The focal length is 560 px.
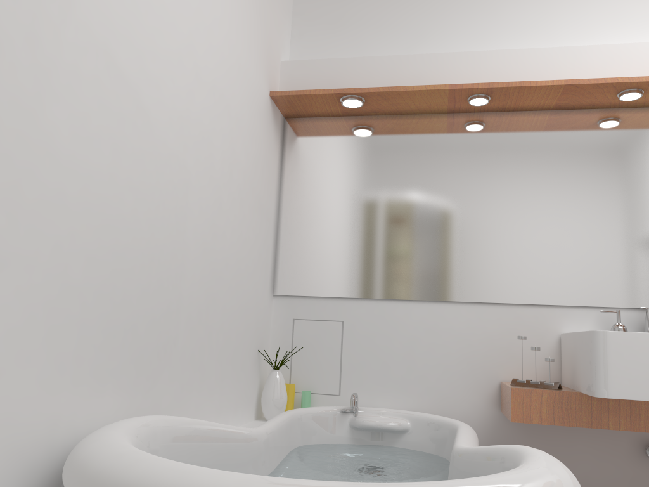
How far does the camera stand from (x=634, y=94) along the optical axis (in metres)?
2.33

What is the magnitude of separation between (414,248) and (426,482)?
1.82 metres

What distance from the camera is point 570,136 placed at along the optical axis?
2523 mm

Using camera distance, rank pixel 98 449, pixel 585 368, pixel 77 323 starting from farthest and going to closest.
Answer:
pixel 585 368 → pixel 77 323 → pixel 98 449

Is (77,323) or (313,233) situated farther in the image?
(313,233)

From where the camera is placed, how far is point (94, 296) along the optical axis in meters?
1.29

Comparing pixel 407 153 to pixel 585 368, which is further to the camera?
pixel 407 153

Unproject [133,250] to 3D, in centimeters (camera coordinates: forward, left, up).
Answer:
(144, 49, -2)

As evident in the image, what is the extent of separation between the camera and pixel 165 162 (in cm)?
160

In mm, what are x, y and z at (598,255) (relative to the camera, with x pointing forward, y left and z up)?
(2410, -1175, -53)

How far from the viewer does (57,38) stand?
3.76ft

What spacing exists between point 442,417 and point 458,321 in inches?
17.6

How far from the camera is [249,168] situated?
231cm

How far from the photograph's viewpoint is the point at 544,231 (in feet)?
8.11

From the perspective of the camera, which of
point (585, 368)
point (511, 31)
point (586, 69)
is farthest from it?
point (511, 31)

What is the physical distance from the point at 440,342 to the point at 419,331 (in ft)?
0.33

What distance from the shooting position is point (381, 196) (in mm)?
2643

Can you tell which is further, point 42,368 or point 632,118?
point 632,118

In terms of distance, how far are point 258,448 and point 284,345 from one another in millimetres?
974

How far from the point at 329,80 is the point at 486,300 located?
1.25 m

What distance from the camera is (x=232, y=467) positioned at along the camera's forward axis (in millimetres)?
1548

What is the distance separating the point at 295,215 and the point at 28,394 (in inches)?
68.5

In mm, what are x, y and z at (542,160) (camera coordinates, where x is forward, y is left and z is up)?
(2526, -981, 375)
